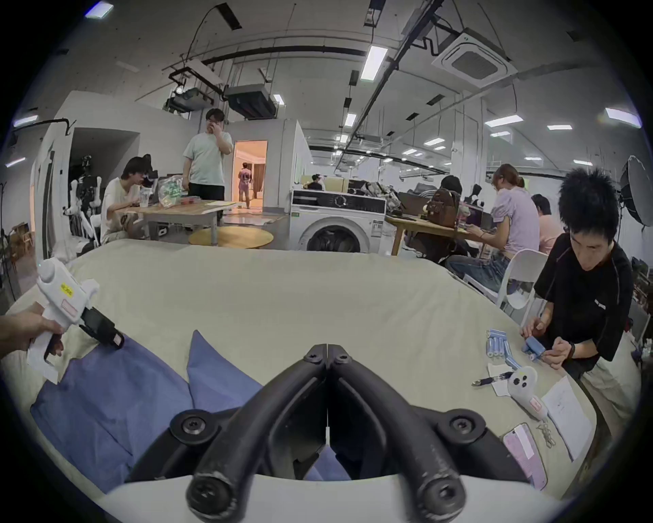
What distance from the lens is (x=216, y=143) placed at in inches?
63.01

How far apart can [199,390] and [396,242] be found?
1.296 meters

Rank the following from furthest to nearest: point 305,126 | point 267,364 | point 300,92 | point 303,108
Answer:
point 305,126 → point 303,108 → point 300,92 → point 267,364

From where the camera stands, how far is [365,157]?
6.928 m

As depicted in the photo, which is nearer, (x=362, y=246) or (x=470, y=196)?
(x=362, y=246)

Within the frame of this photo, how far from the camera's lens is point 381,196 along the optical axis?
4.418ft

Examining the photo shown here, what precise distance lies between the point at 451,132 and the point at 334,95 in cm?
437.9

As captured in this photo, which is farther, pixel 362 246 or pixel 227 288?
pixel 362 246

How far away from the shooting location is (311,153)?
693.5 cm

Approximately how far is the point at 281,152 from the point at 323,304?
6.085m

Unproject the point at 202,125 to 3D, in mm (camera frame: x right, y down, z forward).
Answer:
(-3724, -4090, 4050)

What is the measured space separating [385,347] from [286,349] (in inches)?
7.63

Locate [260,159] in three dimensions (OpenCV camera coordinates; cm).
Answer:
(-217.2, -336.6, 556.4)

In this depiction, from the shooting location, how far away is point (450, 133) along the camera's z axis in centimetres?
487.2

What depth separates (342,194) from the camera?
43.91 inches

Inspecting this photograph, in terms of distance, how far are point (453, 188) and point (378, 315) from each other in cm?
171.7

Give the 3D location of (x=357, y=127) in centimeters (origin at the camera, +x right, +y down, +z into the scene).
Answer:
(117.4, -505.5, 609.9)

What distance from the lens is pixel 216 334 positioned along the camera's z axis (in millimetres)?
328

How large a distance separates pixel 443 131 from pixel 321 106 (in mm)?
4631

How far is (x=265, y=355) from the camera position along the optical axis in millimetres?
307

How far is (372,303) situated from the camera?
1.676 feet

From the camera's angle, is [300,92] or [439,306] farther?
[300,92]

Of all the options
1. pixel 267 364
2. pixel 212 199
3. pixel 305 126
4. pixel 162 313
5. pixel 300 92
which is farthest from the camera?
pixel 305 126
